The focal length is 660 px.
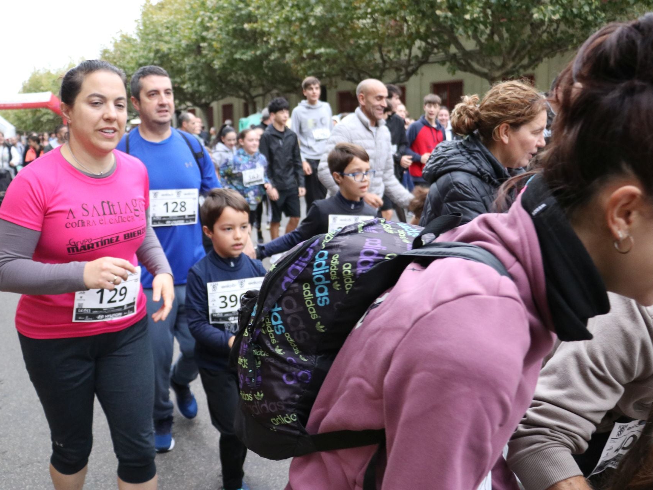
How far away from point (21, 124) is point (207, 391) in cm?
7384

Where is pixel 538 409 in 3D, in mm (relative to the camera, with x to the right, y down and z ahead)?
(493, 384, 1541)

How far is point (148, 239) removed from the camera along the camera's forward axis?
2828 mm

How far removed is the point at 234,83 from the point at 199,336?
28786 millimetres

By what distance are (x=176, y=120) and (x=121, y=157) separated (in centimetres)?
3686

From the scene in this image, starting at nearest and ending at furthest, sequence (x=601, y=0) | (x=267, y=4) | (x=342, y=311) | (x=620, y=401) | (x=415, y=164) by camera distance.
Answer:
(x=342, y=311) < (x=620, y=401) < (x=415, y=164) < (x=601, y=0) < (x=267, y=4)

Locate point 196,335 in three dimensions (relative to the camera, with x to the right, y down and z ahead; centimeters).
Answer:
(-60, 42, 307)

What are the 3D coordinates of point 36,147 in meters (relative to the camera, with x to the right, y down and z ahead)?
(-8.17, -2.75, 18.69)

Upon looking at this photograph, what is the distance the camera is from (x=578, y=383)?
59.4 inches

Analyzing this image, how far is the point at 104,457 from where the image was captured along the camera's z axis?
12.0 feet

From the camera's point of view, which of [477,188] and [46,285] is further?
[477,188]

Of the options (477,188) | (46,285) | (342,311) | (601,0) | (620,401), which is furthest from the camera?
(601,0)

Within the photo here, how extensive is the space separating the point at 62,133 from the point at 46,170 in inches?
163

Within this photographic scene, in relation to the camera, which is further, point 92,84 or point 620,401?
point 92,84

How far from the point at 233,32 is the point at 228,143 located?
17946mm

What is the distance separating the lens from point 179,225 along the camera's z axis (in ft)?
11.5

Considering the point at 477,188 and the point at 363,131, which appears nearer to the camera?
the point at 477,188

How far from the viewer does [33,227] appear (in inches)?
88.7

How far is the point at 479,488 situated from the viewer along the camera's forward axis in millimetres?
1175

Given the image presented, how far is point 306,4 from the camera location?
19.5 meters

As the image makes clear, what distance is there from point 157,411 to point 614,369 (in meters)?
2.64

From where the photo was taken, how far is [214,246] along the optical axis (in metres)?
3.28

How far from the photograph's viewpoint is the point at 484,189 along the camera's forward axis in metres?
3.01
